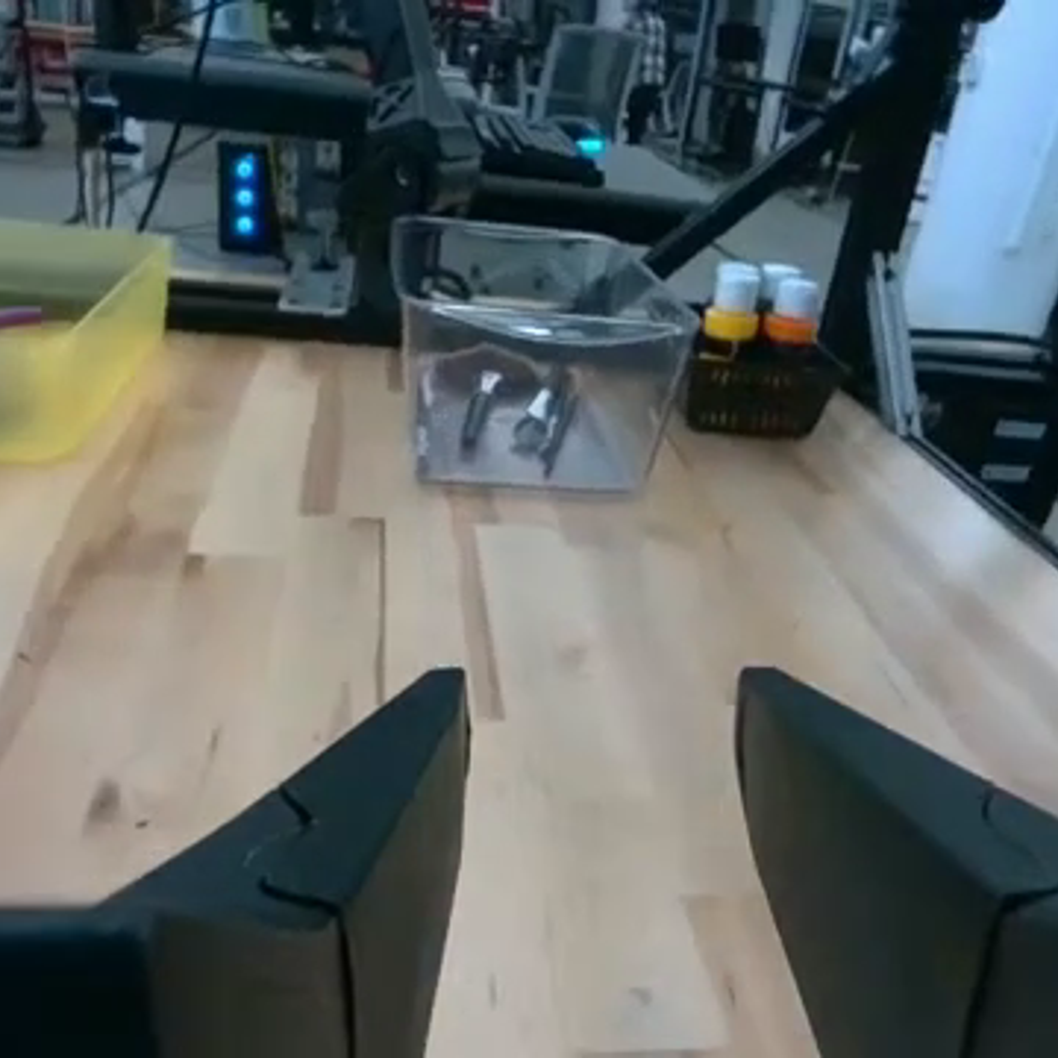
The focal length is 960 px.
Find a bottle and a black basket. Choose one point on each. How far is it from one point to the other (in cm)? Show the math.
Bottle: pixel (730, 321), depth: about 61.1 cm
Black basket: pixel (762, 392), depth: about 62.1 cm
Gap in the image plane: about 5.0 cm
Depth gap = 62.1 - 61.1 = 1.0 cm
Distance = sqrt(gap in the image plane^2 + depth gap^2) = sqrt(5.0^2 + 1.0^2) = 5.1 cm
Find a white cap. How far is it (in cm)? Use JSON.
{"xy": [800, 298], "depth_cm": 60.9}
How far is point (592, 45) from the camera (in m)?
3.617
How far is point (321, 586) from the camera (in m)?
0.409
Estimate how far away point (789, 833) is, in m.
0.090
